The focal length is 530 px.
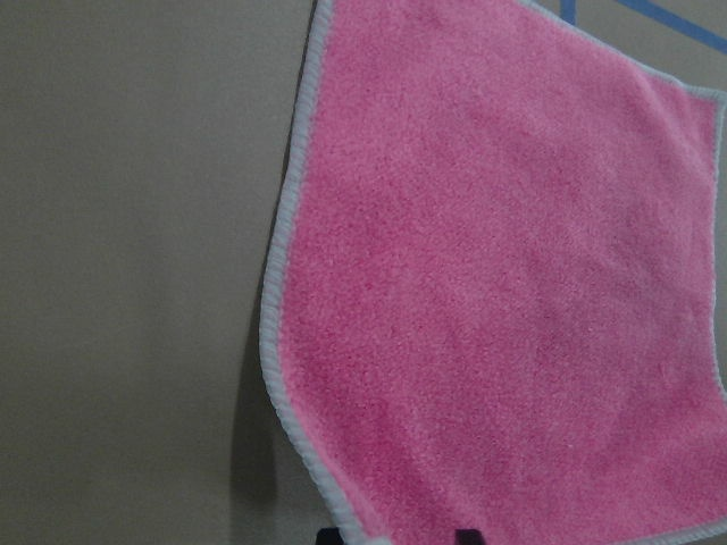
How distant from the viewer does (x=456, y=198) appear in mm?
216

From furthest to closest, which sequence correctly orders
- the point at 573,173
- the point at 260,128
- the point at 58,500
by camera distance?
the point at 573,173 → the point at 260,128 → the point at 58,500

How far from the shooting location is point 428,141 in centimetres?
21.3

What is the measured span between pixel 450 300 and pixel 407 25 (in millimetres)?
113

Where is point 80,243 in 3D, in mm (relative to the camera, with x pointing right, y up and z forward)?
(-86, 9, 159)

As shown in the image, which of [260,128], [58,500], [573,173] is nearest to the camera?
[58,500]

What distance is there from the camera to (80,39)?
0.164 metres

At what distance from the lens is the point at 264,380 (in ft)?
0.585

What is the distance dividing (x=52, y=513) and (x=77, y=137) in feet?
0.363

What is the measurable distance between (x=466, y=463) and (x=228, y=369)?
0.100 metres

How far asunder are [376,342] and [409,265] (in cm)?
3.3

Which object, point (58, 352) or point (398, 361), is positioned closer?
point (58, 352)

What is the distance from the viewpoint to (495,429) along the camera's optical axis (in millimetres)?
213

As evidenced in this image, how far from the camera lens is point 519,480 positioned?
216mm

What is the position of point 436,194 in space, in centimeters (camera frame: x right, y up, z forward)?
(2.9, 3.2, 21.2)

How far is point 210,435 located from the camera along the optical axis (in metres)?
0.169

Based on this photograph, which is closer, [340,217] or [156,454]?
[156,454]

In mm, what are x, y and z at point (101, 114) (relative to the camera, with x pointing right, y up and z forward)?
(-82, 50, 165)

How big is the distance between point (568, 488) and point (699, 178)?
185 mm

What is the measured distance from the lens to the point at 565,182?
9.52 inches

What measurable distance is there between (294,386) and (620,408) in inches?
6.12

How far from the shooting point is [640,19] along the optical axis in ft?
0.940

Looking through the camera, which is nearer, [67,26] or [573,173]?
[67,26]
